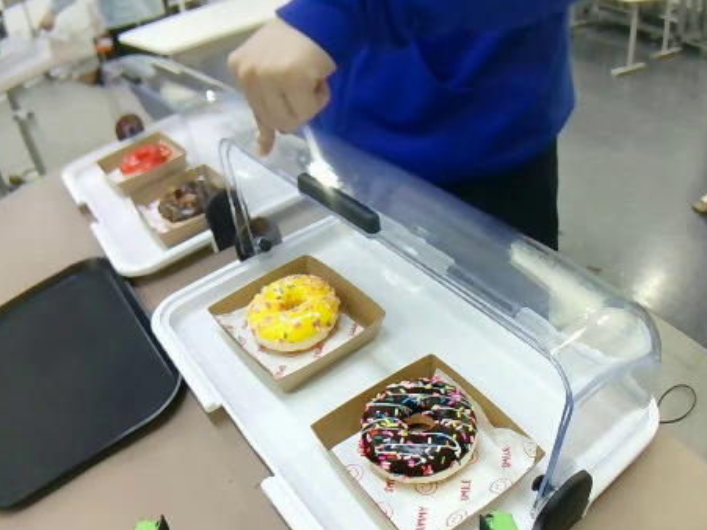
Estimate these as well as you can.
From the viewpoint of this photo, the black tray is 58 centimetres away.
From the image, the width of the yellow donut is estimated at 9 centimetres.
